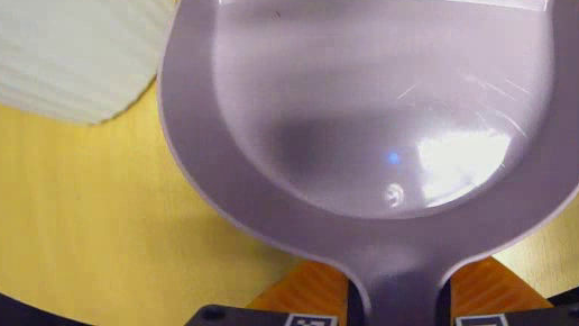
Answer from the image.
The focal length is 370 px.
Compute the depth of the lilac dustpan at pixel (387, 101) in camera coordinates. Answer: 149 millimeters
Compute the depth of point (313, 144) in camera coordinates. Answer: 157 millimeters
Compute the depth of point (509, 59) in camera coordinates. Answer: 132 millimeters
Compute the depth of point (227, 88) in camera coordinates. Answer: 160 millimeters
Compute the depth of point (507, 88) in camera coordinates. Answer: 134 millimeters
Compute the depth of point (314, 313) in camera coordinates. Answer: 97 millimeters
